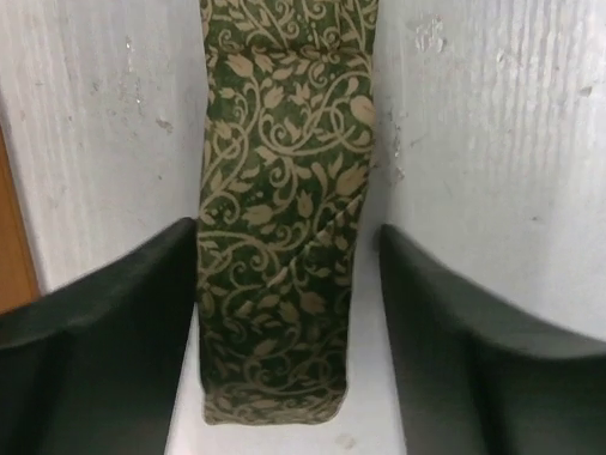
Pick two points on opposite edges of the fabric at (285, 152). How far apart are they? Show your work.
Actual size ≈ 3.6 cm
Opposite edges: (204, 152), (370, 152)
Size in pixels = 370 - 204 = 166 px
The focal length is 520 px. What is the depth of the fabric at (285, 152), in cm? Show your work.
Distance from the camera = focal length * actual size / size in pixels = 520 * 3.6 / 166 = 11.3 cm
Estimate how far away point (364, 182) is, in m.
0.115
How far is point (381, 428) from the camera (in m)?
0.173
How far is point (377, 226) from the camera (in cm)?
15.1
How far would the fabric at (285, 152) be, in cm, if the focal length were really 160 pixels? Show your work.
Distance from the camera = focal length * actual size / size in pixels = 160 * 3.6 / 166 = 3.5 cm
